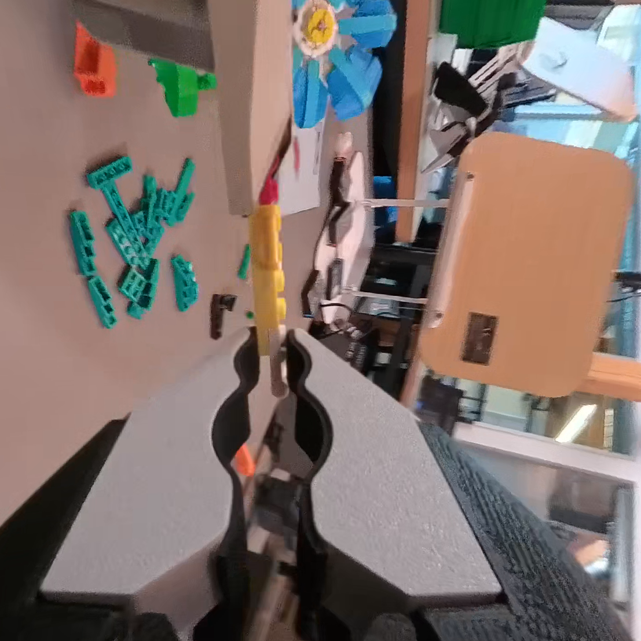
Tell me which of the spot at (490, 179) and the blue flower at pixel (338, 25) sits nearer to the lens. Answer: blue flower at pixel (338, 25)
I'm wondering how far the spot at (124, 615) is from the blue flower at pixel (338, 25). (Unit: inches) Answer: 13.4
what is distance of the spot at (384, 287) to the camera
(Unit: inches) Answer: 109.2
